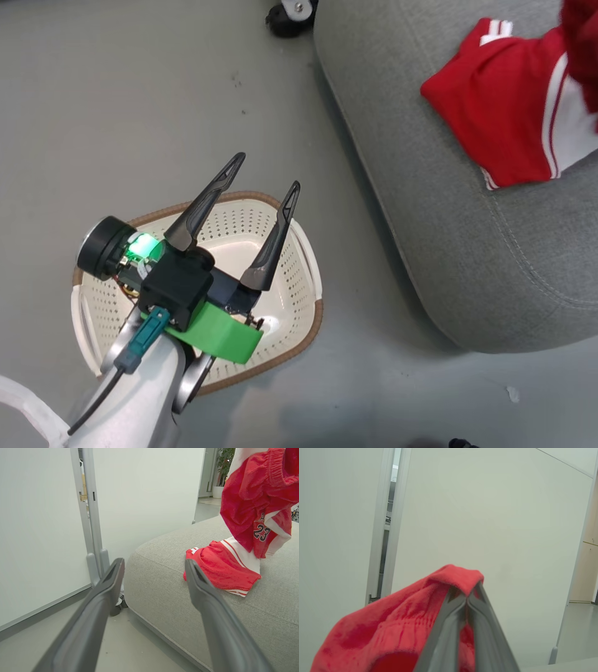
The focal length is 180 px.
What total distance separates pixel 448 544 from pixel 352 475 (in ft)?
1.337

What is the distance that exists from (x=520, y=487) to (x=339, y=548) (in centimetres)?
79.0

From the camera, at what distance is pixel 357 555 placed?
63.9cm

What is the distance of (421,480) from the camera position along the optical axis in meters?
0.669

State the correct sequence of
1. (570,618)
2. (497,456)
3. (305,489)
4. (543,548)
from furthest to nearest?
(570,618) > (543,548) > (497,456) > (305,489)

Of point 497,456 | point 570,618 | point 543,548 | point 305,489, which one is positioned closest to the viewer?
point 305,489

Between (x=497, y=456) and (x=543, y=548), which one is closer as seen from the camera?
(x=497, y=456)

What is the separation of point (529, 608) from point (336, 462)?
3.371 ft

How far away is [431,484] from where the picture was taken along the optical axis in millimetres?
681

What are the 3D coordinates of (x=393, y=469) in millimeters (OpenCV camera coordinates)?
(-195, -323, 639)

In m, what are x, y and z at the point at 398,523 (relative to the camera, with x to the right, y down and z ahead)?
(-0.183, -0.136, 0.664)

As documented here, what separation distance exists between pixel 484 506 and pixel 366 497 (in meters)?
0.457

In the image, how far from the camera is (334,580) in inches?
24.70

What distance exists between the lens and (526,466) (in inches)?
31.29

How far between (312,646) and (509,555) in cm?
85.8

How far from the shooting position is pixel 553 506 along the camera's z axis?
34.13 inches

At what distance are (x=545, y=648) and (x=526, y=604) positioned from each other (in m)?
0.338

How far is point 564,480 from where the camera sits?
87.1 centimetres

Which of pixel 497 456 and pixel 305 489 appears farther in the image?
pixel 497 456

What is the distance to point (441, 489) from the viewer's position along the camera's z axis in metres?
0.695

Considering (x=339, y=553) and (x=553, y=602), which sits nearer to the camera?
(x=339, y=553)

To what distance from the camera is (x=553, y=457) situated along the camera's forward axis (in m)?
0.835

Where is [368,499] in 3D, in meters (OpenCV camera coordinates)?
(-0.277, -0.209, 0.628)
